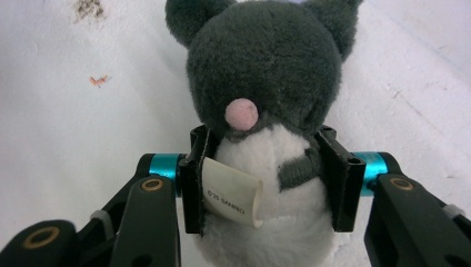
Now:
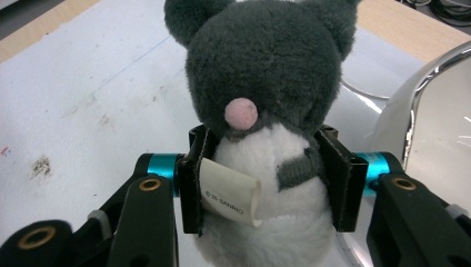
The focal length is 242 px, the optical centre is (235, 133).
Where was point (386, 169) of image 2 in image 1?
on the gripper
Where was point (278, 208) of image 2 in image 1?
moved
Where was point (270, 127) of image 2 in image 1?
moved
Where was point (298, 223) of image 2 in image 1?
moved
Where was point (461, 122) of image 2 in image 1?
out of view
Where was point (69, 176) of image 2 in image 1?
[135, 18]
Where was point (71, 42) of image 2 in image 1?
out of view
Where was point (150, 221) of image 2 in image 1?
on the gripper
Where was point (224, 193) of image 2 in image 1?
moved
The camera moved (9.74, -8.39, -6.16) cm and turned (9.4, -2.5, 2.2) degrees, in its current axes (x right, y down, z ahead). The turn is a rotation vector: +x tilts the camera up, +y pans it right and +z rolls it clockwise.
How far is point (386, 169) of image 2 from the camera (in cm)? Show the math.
Same point in image 1: it moves with the camera, so can't triangulate
Estimated depth ≈ 7.7 cm
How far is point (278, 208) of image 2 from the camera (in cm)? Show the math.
Same point in image 1: it moved, so can't triangulate
Estimated depth ≈ 7.3 cm
